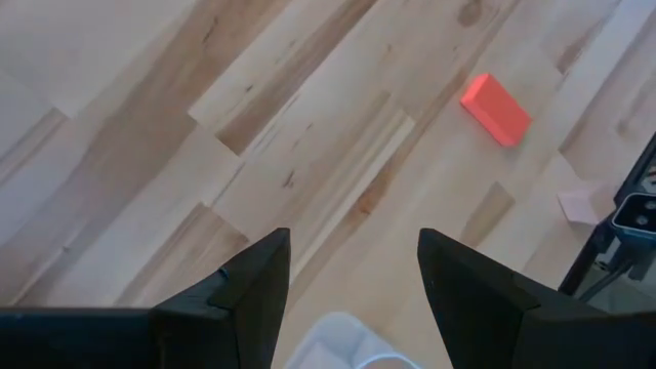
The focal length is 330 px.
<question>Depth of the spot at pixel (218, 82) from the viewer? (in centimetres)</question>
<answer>Maybe 22.4 cm.</answer>
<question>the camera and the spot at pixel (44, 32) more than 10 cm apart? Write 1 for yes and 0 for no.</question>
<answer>1</answer>
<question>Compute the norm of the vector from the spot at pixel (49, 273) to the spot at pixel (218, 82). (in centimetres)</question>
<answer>Somewhere around 15.7 cm.</answer>
